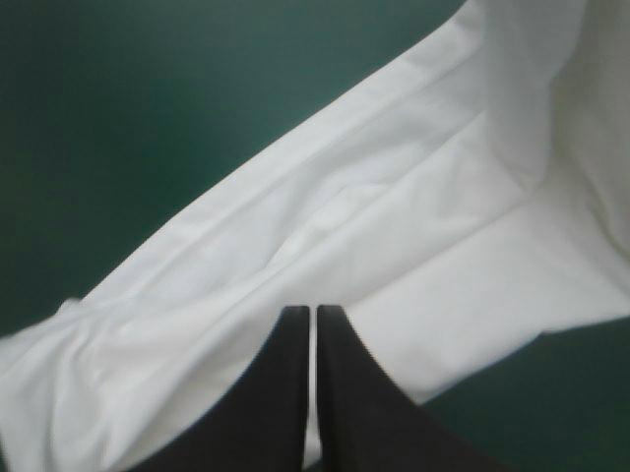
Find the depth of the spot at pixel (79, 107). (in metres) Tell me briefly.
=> The depth is 0.282 m.
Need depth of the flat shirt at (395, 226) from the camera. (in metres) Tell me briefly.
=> Close to 0.260 m.
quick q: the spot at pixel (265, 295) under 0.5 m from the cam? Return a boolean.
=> true
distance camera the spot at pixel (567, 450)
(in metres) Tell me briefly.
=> Depth: 0.248 m.
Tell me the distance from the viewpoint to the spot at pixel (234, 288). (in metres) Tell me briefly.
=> Somewhere near 0.271 m.
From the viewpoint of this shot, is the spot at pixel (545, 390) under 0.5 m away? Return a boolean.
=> true
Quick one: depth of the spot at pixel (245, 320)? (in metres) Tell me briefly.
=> Depth: 0.267 m.
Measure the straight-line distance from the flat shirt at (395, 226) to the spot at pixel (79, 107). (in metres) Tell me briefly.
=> Approximately 0.192 m.
